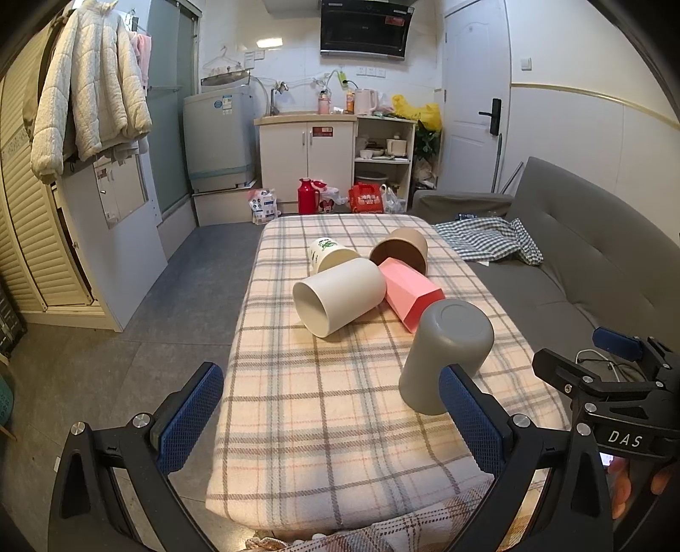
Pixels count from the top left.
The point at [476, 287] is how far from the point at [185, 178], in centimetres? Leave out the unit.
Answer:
206.8
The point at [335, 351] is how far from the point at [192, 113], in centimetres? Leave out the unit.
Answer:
199.7
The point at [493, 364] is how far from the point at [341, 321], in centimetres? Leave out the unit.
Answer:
20.2
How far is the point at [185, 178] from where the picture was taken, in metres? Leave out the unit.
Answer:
1.668
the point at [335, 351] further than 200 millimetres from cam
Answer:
yes
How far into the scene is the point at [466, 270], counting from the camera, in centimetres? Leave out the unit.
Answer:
44.2
